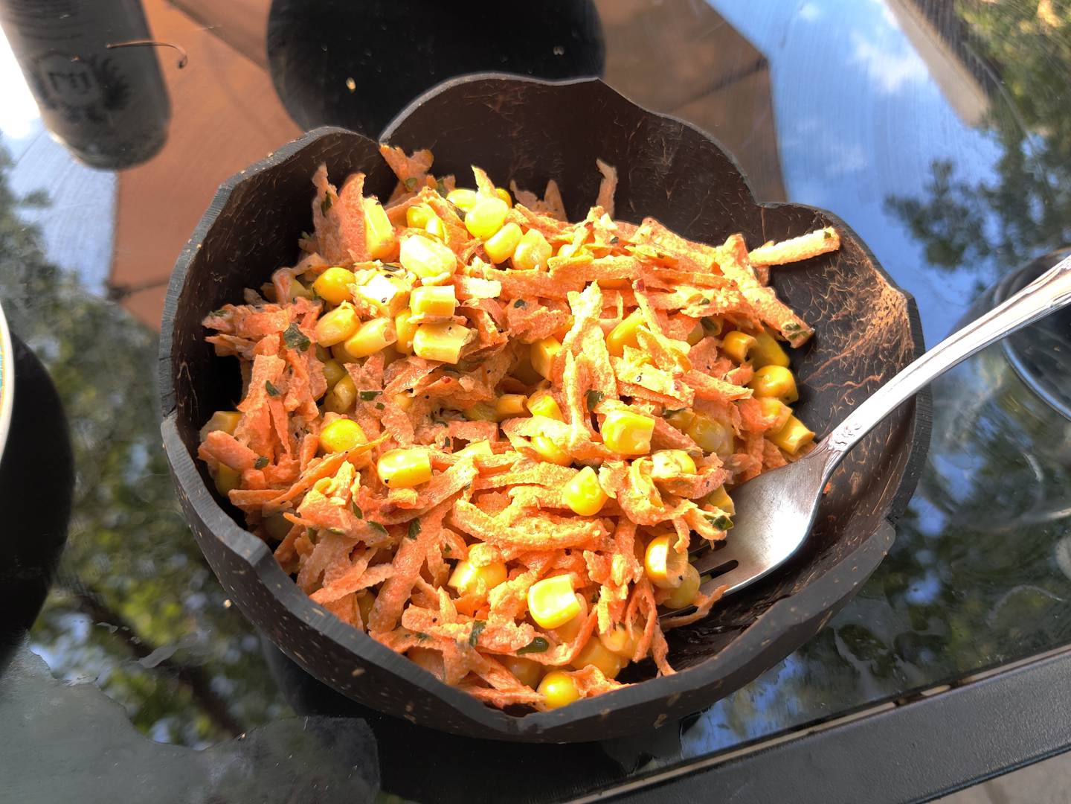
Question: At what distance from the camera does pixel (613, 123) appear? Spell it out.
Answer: Twenty-three centimetres.

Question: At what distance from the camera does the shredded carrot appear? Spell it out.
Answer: Twenty centimetres.

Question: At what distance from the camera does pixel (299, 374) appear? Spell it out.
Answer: Nineteen centimetres.

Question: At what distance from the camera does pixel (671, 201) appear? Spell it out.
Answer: Twenty-four centimetres.

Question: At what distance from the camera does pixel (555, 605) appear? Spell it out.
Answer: Eighteen centimetres.

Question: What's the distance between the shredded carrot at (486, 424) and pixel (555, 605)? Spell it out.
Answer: Four centimetres.

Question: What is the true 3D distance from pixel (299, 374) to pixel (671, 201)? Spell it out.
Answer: Nine centimetres.

